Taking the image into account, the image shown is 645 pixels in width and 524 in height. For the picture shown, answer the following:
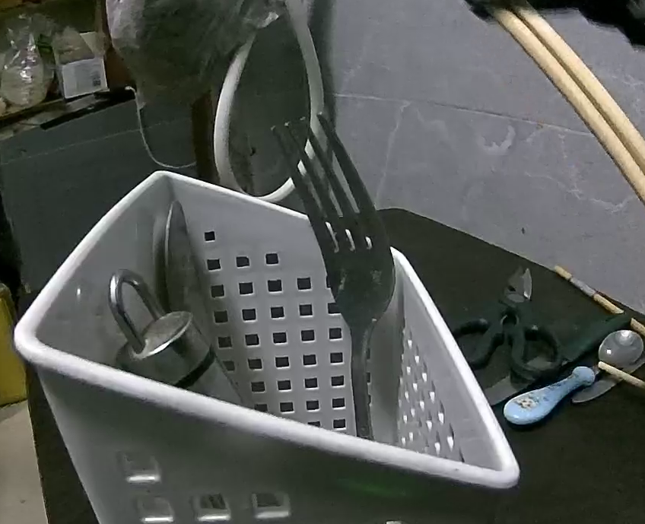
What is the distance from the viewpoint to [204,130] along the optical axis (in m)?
0.932

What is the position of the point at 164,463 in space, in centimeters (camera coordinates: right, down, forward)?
(-2.5, 3.1, 8.2)

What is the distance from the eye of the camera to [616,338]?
38.4 centimetres

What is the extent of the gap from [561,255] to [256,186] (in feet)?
1.762

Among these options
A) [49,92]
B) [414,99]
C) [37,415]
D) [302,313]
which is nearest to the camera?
[302,313]

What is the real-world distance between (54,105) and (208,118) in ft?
3.843

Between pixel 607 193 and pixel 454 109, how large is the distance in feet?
0.707

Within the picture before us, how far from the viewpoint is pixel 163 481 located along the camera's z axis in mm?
84

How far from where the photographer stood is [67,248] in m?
1.138

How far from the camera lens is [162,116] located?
1.154 meters

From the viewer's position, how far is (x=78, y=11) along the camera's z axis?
1.741 meters

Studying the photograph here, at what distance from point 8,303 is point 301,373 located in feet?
5.311

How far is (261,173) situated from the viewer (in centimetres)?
92.3

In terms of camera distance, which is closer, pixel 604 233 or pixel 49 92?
pixel 604 233

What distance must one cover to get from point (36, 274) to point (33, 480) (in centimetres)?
58.1

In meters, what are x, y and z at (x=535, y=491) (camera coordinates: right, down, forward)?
(0.112, 0.115, 0.264)

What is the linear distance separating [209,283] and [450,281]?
1.211 ft

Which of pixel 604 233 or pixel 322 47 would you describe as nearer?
pixel 604 233

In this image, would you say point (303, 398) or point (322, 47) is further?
point (322, 47)

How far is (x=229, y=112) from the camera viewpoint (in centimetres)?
72.9

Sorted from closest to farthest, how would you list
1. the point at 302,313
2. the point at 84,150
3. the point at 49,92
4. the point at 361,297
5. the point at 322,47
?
the point at 361,297 → the point at 302,313 → the point at 322,47 → the point at 84,150 → the point at 49,92

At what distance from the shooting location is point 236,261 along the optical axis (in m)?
0.187

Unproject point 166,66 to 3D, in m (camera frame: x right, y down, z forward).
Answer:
(-0.197, -0.261, 0.694)
